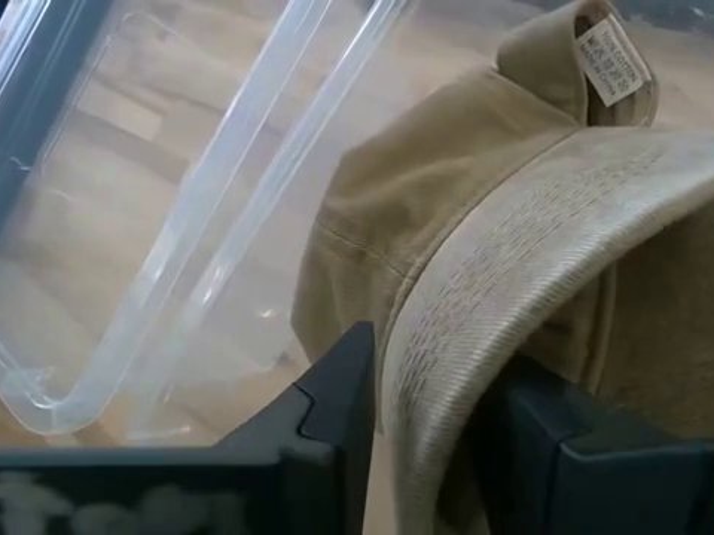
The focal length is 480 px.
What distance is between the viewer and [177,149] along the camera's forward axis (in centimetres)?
42.5

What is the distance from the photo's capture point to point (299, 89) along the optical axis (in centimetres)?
37.9

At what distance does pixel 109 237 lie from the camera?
439 millimetres

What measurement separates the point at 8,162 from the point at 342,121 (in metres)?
0.382

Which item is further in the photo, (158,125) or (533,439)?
(158,125)

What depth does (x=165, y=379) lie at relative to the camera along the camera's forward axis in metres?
0.377

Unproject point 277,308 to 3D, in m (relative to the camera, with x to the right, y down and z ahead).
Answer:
(-0.056, 0.029, 0.346)

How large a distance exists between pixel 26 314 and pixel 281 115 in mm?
315

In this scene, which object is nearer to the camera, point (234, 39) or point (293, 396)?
point (293, 396)

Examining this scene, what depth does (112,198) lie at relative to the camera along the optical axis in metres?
0.450

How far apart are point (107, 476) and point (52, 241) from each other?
0.519 m

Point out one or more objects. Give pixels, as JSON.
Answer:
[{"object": "tan hat", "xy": [601, 283]}]

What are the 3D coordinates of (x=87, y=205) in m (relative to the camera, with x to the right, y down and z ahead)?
(-0.253, -0.058, 0.463)

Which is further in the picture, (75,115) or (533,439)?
(75,115)

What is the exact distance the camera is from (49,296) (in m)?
0.459

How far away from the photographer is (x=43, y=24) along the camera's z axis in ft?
1.637

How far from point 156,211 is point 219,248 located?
3.21 inches

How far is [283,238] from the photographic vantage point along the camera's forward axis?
35.6 cm
